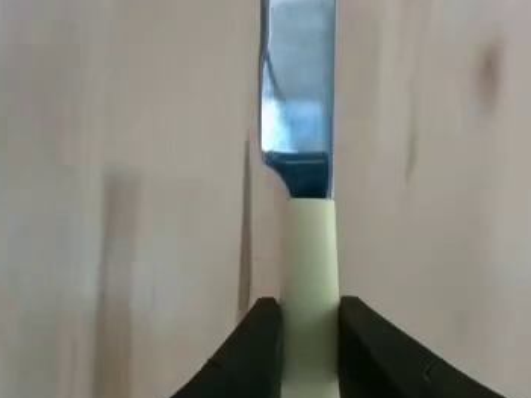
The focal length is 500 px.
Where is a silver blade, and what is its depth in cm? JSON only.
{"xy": [297, 62], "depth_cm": 10.3}
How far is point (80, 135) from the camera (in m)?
0.153
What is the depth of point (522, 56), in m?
0.172
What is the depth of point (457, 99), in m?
0.168
